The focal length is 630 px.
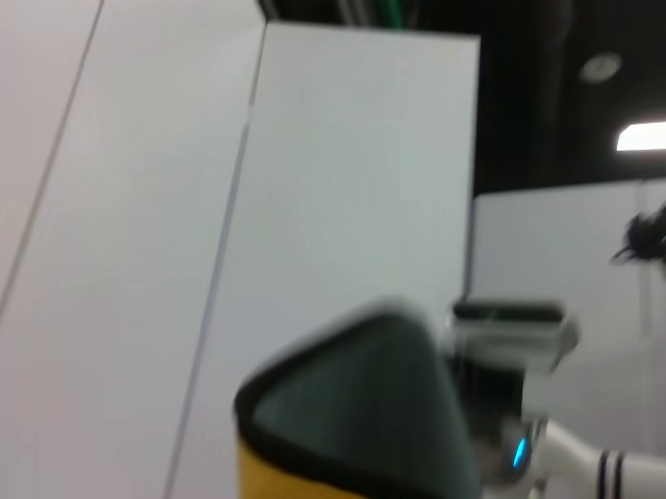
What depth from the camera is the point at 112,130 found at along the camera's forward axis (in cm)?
72.2

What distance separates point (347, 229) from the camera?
106.4cm

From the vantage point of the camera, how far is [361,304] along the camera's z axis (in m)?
1.007

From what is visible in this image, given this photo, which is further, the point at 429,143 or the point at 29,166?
the point at 429,143

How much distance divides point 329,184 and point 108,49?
476mm

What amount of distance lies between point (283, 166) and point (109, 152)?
0.436m

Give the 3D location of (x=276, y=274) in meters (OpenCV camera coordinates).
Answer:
(-0.081, 0.037, 1.027)

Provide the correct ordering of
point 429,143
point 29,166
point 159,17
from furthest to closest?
point 429,143 > point 159,17 > point 29,166

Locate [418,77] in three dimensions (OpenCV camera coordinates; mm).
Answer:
(175, -330, 1199)

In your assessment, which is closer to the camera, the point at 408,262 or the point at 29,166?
the point at 29,166

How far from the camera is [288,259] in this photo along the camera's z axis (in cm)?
104.0

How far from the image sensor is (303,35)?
1246mm

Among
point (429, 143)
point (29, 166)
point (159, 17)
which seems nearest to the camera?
point (29, 166)

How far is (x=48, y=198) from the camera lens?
24.37 inches

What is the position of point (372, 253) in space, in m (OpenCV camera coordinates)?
(0.076, 0.001, 1.045)

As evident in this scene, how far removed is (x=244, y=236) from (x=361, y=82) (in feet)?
1.262

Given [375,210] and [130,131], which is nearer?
[130,131]

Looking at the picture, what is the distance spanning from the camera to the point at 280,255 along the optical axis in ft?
3.422

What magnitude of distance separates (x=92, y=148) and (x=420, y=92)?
26.93 inches

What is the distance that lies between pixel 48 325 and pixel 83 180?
157mm

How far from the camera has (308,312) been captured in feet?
3.283

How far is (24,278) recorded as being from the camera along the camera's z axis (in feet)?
1.935

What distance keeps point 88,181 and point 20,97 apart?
0.407 feet
